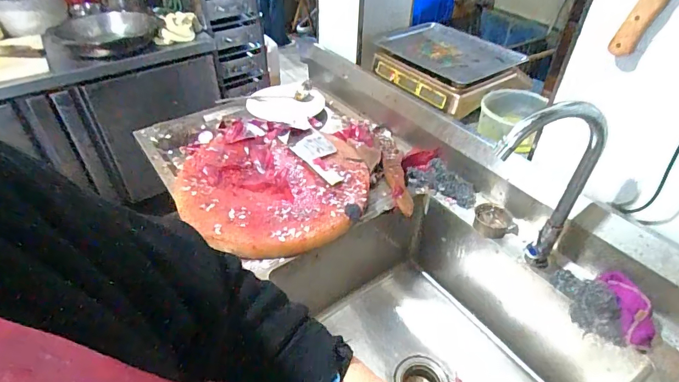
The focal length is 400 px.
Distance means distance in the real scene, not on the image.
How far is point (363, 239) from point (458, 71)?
511 mm

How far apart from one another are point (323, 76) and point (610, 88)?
825 mm

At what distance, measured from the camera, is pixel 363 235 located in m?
0.941

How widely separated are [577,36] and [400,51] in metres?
0.518

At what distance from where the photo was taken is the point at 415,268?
1.036 metres

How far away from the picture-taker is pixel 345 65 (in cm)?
117.0

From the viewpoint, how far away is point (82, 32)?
155.6 centimetres

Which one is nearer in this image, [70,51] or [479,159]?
[479,159]

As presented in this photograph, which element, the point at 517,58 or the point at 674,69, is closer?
the point at 674,69

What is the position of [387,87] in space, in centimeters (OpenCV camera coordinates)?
(12.4, -27.0, 105.4)

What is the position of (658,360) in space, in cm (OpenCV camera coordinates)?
(49.4, 26.3, 62.6)

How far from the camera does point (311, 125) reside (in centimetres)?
105.7

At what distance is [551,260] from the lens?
796 mm

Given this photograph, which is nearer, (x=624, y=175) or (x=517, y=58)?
(x=624, y=175)

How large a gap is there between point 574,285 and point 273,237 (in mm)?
544

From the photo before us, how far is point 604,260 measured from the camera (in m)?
0.735

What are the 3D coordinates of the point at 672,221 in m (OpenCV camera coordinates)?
(0.543, 0.050, 0.660)

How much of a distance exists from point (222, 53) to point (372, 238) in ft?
3.967

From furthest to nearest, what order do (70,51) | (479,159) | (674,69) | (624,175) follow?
1. (70,51)
2. (479,159)
3. (624,175)
4. (674,69)

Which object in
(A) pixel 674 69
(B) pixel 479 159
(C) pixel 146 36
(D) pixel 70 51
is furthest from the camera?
(C) pixel 146 36

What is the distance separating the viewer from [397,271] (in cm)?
107.1

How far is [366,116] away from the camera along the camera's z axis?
1172mm

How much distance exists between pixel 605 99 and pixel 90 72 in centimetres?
157.7
